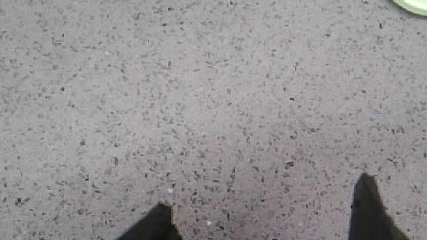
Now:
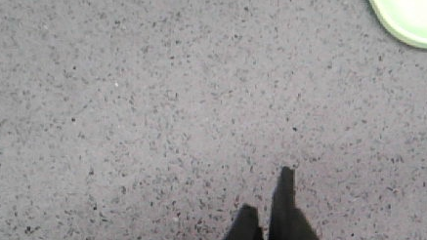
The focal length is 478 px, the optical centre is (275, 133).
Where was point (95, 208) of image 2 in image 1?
[87, 179]
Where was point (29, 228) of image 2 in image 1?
[19, 200]
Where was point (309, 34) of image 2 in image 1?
[307, 1]
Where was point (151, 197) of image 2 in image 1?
[145, 168]
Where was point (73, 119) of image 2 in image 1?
[63, 88]
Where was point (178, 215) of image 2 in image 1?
[173, 186]
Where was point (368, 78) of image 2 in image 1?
[368, 46]
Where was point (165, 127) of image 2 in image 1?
[158, 96]
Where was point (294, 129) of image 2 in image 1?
[292, 99]
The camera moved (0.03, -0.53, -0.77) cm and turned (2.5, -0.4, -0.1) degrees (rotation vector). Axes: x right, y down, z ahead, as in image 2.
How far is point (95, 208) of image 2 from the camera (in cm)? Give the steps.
Match in image 1: (87, 179)
Lens distortion: small
Without the rotation = (87, 179) rotated by (-2.5, 0.4, 0.1) degrees = (90, 200)
Disparity in y = 200 − 208 = -8 px, too small to triangulate
Estimated depth ≈ 25.3 cm
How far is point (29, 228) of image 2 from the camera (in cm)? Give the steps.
Match in image 1: (19, 200)
Lens distortion: small
Without the rotation = (19, 200) rotated by (-2.5, 0.4, 0.1) degrees = (21, 221)
Disparity in x = 21 − 29 = -8 px, too small to triangulate
Estimated depth ≈ 24.7 cm
